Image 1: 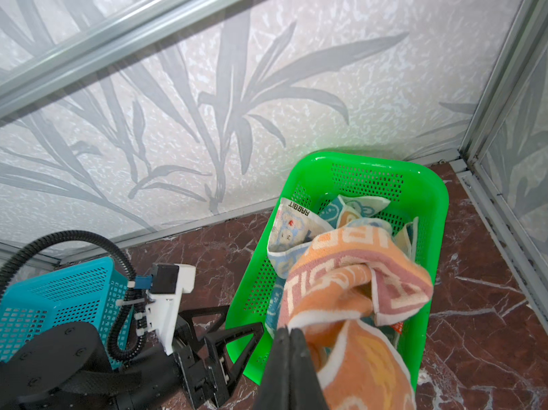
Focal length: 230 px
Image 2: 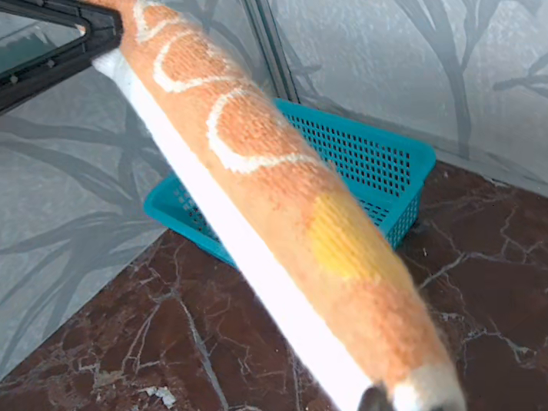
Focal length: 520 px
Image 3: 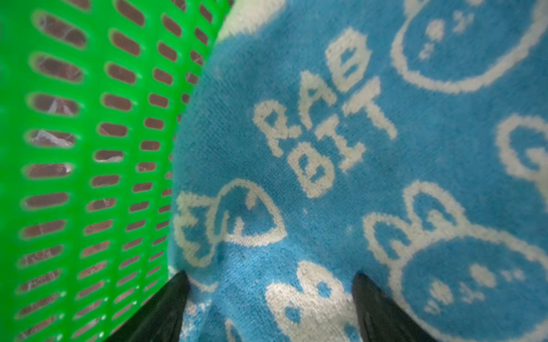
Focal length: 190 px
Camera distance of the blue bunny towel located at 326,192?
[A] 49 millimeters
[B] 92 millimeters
B
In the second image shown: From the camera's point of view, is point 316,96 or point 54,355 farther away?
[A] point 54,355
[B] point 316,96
B
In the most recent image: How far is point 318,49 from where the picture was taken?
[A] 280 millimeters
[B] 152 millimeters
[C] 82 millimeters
C
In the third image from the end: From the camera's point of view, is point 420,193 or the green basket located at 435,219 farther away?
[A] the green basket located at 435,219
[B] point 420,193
B
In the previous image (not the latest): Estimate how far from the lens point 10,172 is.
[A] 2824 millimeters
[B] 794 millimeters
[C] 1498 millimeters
B
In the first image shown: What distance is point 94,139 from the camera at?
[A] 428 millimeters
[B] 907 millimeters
A
